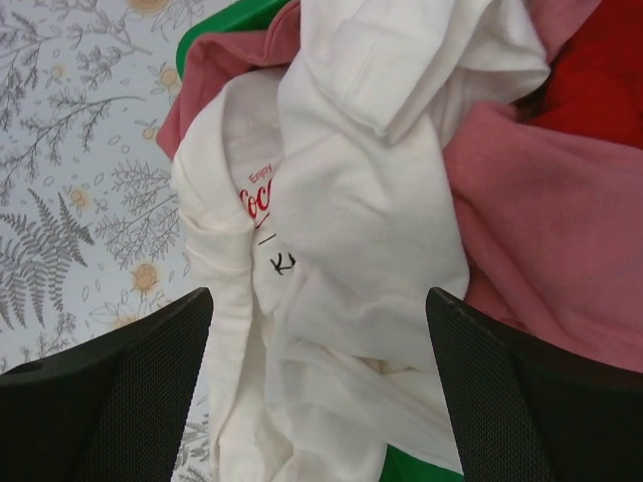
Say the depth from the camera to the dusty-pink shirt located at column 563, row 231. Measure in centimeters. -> I'd estimate 13.6 cm.
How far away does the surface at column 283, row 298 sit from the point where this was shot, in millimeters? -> That's 201 mm.
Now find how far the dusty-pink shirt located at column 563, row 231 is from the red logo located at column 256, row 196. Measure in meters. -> My estimate is 0.128 m.
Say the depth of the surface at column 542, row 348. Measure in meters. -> Looks like 0.088 m.
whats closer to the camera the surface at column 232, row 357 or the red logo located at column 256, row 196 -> It's the red logo located at column 256, row 196.
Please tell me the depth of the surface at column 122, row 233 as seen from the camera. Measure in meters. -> About 0.296 m from the camera.
